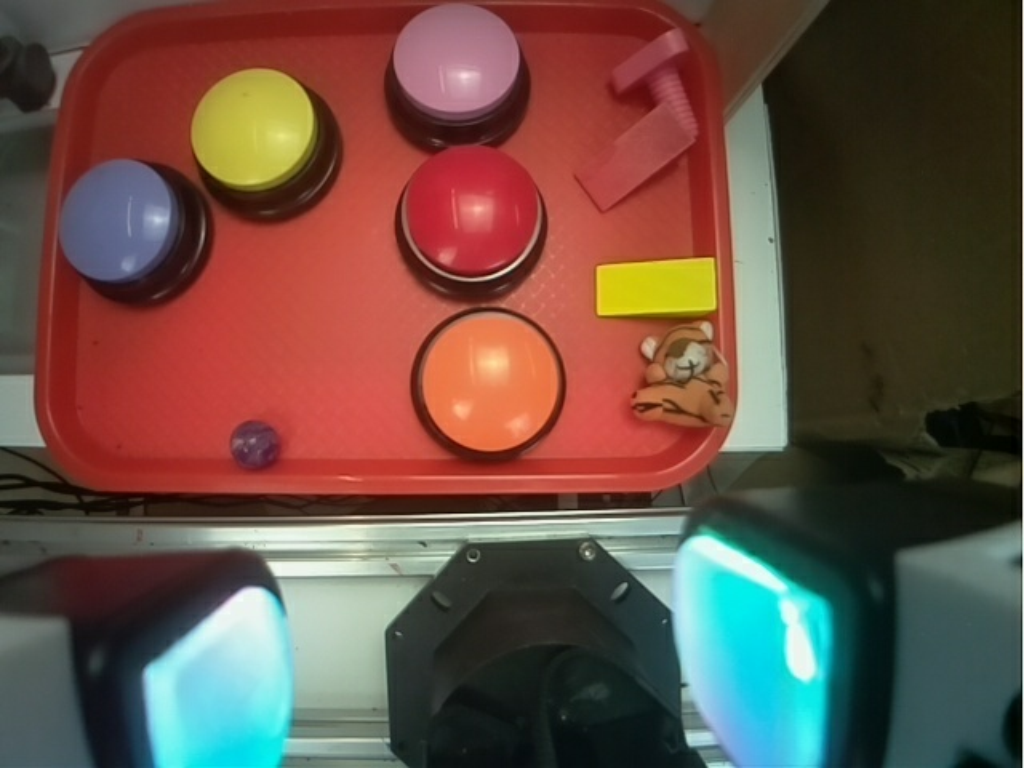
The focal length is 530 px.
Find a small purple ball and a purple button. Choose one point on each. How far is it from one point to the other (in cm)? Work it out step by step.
Small purple ball: pixel (256, 444), depth ≈ 28.1 cm
Purple button: pixel (120, 223), depth ≈ 27.4 cm
Difference in the image plane ≈ 14.2 cm
Depth difference = 28.1 - 27.4 = 0.7 cm
Total distance = sqrt(difference in the image plane^2 + depth difference^2) = sqrt(14.2^2 + 0.7^2) = 14.2 cm
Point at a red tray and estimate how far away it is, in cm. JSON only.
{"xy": [320, 338], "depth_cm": 30.4}
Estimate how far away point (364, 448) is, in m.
0.301
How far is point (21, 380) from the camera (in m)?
0.300
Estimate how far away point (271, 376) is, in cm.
30.2
